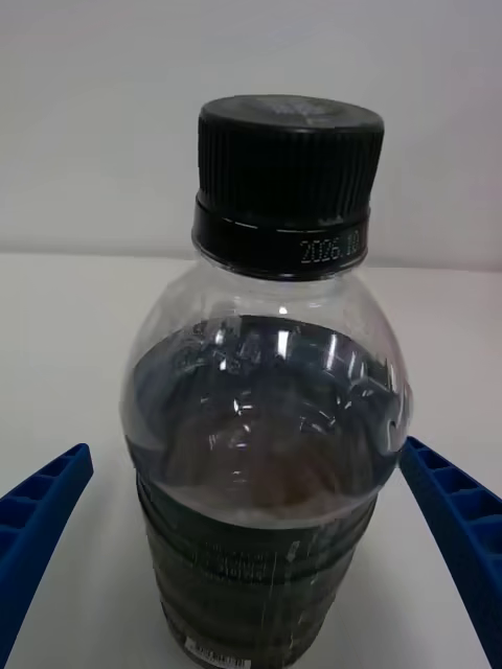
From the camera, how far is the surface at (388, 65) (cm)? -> 30.6 cm
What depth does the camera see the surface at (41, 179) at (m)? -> 0.357 m
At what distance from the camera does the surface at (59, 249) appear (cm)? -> 39.7 cm
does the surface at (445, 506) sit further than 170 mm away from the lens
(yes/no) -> No
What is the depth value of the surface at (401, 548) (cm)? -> 18.5 cm
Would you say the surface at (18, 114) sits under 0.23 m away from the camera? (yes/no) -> No
